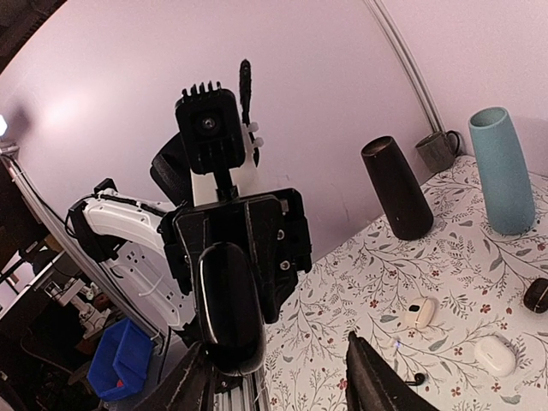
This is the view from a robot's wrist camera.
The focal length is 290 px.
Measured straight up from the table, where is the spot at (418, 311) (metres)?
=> 0.025 m
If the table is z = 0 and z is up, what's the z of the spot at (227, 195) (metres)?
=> 0.361 m
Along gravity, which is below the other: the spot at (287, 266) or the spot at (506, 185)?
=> the spot at (506, 185)
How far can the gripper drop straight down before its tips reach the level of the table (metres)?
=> 0.333 m
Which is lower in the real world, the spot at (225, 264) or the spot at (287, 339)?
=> the spot at (287, 339)
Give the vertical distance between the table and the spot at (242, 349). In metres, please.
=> 0.342 m
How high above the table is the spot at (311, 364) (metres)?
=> 0.000 m
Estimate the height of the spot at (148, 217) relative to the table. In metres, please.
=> 0.363 m
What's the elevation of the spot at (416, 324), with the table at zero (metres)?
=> 0.017 m
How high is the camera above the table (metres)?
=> 0.404 m
